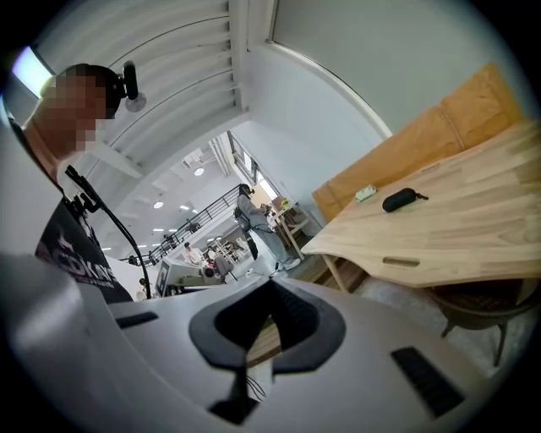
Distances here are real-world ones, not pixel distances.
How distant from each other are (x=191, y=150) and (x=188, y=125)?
386mm

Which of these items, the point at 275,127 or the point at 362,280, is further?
the point at 275,127

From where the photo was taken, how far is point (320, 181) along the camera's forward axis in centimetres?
145.5

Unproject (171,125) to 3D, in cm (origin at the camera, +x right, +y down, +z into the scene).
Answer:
(-138.4, -124.0, 130.8)

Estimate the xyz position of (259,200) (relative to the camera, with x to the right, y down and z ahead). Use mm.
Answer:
(-319, -407, 3623)

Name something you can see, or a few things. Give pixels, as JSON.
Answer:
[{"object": "case", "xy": [399, 199]}]

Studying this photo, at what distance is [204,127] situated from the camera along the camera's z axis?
158.1cm

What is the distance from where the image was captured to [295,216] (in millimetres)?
2608

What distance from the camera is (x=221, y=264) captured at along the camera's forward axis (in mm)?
2285

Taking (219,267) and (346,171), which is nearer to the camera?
(346,171)

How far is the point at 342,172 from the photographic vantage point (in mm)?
1039

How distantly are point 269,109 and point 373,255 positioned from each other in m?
1.839

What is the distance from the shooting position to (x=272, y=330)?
1016mm

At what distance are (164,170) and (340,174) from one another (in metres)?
2.258

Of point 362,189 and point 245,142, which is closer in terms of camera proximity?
point 362,189

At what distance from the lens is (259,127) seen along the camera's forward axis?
184.5 cm

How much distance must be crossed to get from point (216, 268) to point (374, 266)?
7.823 feet

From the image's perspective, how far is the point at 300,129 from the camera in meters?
1.216
